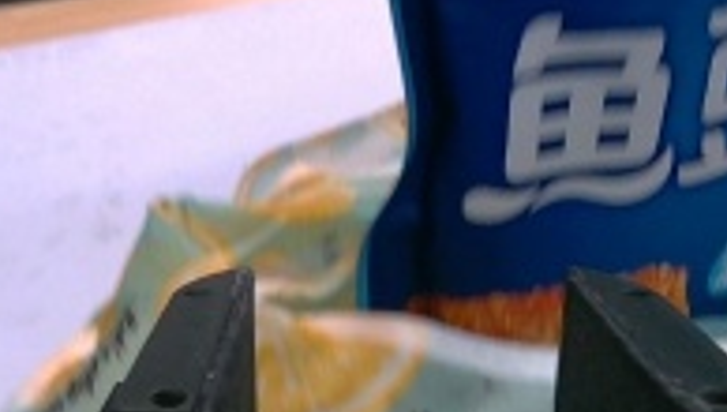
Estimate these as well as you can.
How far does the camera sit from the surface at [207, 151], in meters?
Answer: About 0.390 m.
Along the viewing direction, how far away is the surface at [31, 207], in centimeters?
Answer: Depth: 34.8 cm.
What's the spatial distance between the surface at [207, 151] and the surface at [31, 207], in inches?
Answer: Just about 3.4 in.
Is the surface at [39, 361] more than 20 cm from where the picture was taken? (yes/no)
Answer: Yes.
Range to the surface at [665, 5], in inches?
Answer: 6.0 in from the camera.
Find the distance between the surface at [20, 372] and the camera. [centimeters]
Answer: I'd say 27.6 cm.
